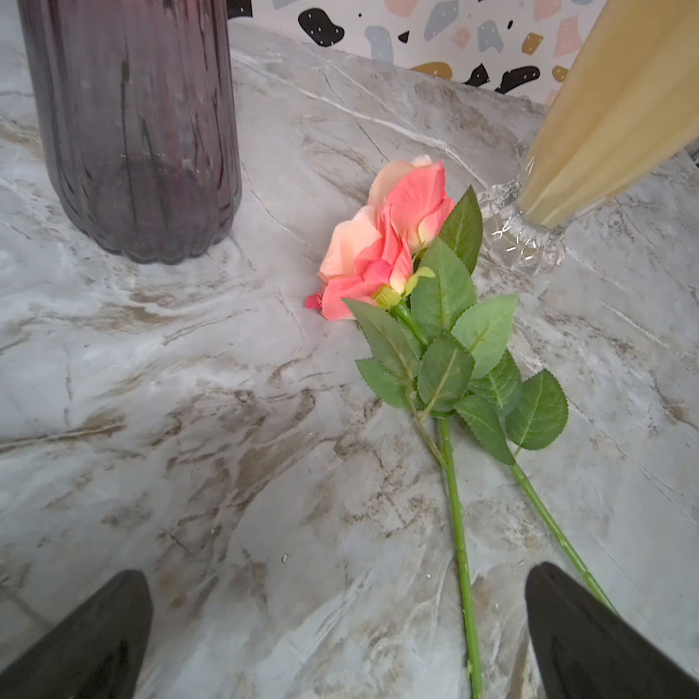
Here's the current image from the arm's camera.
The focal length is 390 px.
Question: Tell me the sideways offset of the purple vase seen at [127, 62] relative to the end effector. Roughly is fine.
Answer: left by 3 in

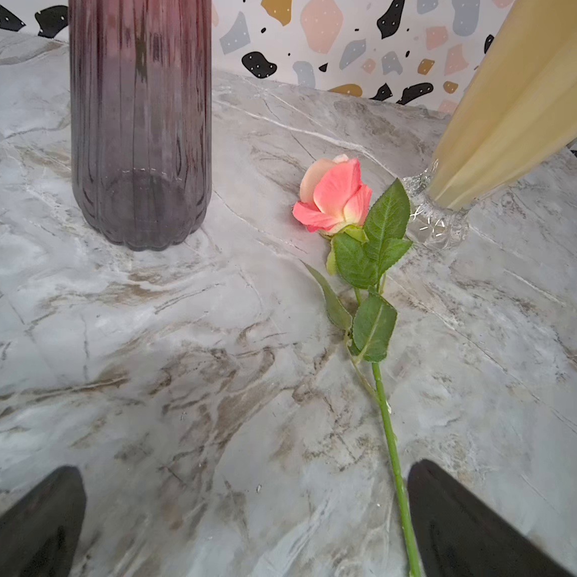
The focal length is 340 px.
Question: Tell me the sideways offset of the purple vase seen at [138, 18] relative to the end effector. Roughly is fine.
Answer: left by 2 in

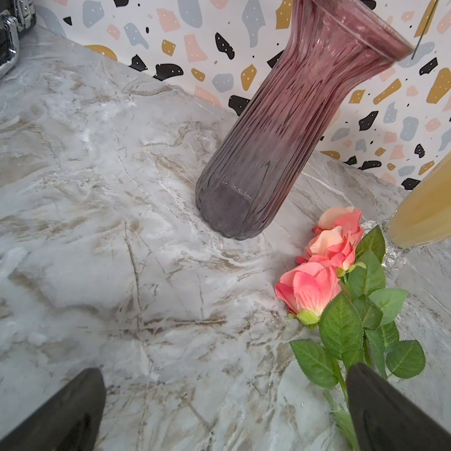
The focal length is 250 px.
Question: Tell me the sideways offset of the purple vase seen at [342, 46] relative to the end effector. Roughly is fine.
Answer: right by 3 in

